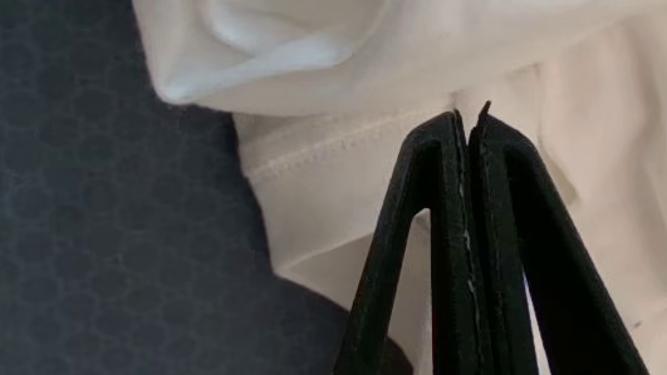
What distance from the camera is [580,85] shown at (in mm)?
182

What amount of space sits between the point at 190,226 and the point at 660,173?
0.110m

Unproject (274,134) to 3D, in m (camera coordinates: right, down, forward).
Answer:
(-0.011, -0.010, 0.155)

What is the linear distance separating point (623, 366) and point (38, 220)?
0.116 metres

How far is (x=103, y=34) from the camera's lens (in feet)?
0.508

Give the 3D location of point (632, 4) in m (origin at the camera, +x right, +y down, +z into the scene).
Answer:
(0.055, -0.034, 0.146)

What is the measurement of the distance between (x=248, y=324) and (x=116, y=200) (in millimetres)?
43

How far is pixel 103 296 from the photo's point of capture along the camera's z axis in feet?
0.560

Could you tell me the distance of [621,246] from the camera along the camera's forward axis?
197 millimetres

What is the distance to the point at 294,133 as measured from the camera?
0.503 feet

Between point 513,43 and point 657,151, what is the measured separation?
7.1 cm

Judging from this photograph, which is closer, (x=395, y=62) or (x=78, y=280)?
(x=395, y=62)

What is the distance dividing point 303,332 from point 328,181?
0.181 feet

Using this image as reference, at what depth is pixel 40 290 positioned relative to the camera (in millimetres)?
166

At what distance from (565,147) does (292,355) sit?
0.081m

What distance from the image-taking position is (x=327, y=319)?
0.197 metres

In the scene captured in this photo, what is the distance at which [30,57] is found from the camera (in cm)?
15.3

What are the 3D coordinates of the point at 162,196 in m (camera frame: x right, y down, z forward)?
(-0.034, 0.002, 0.168)

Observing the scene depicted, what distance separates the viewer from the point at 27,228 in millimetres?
161
